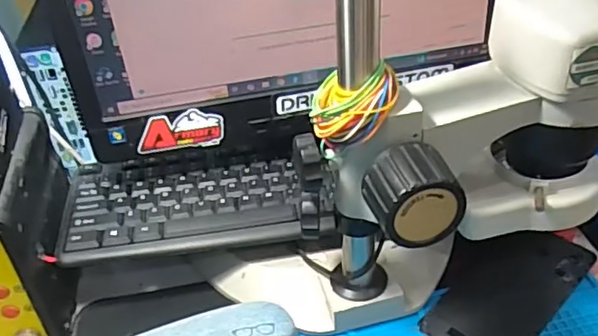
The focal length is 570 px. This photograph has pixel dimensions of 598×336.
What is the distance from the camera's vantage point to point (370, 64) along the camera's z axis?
0.332 m

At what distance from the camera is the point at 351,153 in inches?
14.05

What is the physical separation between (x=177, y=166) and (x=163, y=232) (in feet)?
0.279

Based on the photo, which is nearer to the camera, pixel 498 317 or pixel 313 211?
pixel 313 211

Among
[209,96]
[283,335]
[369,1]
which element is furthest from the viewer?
[209,96]

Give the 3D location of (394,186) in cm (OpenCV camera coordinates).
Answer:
(5.3, 1.0, 31.2)

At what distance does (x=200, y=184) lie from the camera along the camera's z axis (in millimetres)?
499

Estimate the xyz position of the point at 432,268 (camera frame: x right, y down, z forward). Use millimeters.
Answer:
(110, 83, 468)

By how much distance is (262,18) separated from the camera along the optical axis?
17.18 inches

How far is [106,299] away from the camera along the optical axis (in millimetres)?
483

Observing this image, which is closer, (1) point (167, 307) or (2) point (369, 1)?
(2) point (369, 1)

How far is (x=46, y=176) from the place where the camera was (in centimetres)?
46.4

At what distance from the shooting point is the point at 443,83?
0.379 meters

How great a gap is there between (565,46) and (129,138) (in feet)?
1.063

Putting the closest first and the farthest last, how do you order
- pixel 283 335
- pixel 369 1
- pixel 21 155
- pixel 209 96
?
pixel 369 1 → pixel 283 335 → pixel 21 155 → pixel 209 96

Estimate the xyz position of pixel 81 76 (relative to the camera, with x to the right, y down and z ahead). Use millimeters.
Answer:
(-165, -69, 436)

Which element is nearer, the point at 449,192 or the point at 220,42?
the point at 449,192

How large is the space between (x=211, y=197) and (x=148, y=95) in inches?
3.84

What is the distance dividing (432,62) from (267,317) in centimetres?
25.2

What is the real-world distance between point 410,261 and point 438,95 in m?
0.157

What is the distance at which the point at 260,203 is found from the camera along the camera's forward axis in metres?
0.477

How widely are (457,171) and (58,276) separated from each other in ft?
1.027

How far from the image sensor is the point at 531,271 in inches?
18.34
